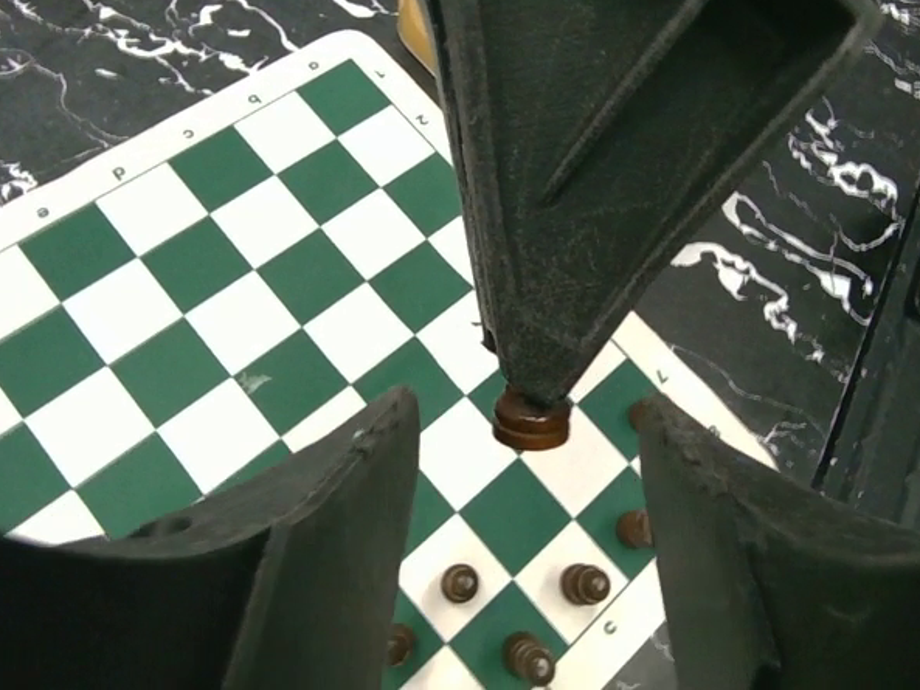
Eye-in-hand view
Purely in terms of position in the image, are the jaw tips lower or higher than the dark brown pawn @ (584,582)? Higher
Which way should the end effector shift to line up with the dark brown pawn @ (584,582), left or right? Right
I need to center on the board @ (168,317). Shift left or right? Left
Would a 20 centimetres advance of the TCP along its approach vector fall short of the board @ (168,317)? No
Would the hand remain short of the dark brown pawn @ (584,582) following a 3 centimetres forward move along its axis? No
